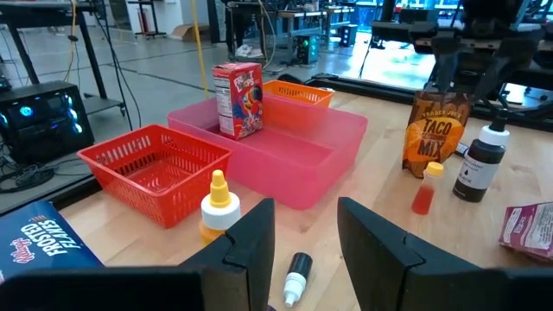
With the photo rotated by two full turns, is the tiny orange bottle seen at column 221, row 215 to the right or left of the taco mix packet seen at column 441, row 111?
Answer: Left
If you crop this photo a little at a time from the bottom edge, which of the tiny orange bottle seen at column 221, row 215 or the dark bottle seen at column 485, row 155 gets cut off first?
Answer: The tiny orange bottle
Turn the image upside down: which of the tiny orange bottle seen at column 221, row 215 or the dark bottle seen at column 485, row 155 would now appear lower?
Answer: The dark bottle
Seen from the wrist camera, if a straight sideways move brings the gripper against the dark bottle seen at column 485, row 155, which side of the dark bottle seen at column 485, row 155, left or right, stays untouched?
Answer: Right
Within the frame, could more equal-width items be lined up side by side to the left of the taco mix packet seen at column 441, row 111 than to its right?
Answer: Yes
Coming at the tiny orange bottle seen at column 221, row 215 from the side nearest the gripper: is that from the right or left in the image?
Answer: Right
